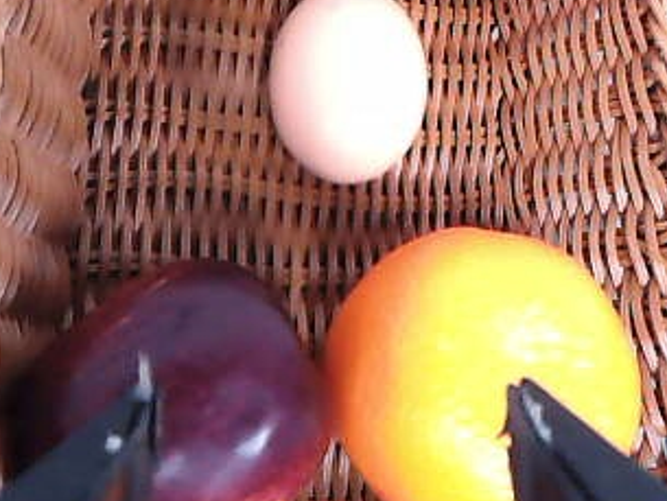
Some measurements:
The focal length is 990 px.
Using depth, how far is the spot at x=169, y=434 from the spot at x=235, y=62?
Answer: Roughly 0.128 metres.
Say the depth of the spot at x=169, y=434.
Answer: Roughly 0.204 metres.
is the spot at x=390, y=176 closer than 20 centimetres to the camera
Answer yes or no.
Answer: No
